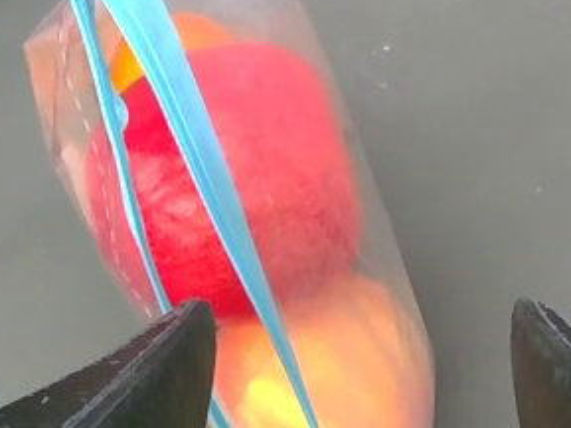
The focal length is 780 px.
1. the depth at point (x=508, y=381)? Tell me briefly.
The camera is 30.6 cm from point (x=508, y=381).
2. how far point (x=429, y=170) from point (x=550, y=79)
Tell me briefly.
About 7.5 cm, straight-line.
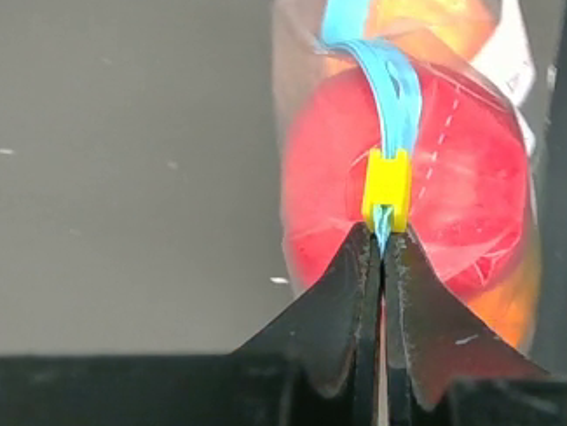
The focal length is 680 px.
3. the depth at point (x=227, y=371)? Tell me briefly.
The camera is 3.6 cm from point (x=227, y=371).
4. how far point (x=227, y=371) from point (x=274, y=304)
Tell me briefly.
About 31.9 cm, straight-line.
